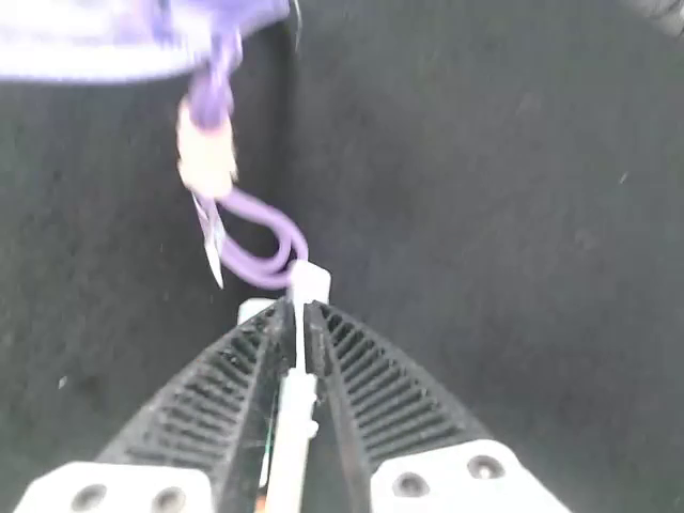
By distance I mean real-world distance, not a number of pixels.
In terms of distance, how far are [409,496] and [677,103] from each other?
1.048 feet

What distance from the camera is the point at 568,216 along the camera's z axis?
0.884 feet

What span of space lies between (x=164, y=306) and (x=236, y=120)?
0.344ft

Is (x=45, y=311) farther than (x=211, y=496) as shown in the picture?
Yes

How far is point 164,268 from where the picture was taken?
24.1 centimetres

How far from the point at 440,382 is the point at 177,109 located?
0.198 meters

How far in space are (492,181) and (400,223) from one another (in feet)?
0.192

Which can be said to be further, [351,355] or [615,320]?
[615,320]

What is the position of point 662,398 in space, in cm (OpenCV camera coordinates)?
(17.0, 7.5, 25.2)

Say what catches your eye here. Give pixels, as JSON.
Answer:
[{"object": "pen", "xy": [308, 282]}]

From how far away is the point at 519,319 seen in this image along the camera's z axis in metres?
0.256

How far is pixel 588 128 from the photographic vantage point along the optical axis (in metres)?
0.282

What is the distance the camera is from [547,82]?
0.286 m

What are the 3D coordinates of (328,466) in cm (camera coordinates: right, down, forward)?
(-0.3, 10.4, 23.8)

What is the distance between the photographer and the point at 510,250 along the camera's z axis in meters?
0.262

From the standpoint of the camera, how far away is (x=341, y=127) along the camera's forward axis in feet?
0.872

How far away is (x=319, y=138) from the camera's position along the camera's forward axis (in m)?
0.263

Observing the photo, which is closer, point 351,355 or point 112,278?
point 351,355
